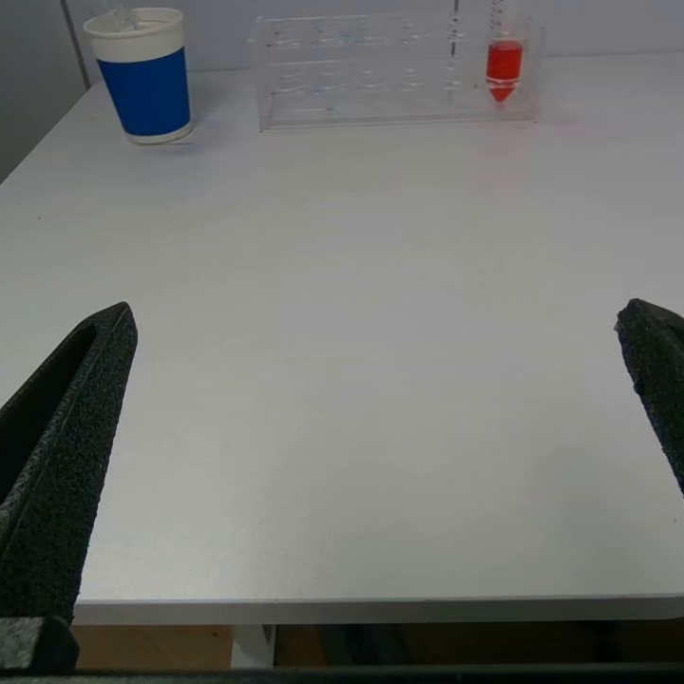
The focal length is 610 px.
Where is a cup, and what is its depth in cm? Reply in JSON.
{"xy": [136, 44], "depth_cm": 47.1}
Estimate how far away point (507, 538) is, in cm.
22.9
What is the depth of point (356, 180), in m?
0.455
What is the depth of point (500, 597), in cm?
21.2
